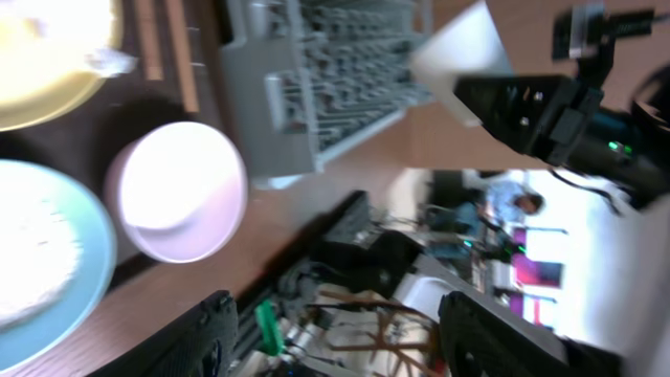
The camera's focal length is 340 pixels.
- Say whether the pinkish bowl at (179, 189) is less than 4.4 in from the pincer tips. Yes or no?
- No
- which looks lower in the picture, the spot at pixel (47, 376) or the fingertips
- The spot at pixel (47, 376)
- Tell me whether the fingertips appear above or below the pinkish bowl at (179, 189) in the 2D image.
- Below
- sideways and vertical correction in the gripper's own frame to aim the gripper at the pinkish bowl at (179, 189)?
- Left by 6.0 in / down by 2.8 in
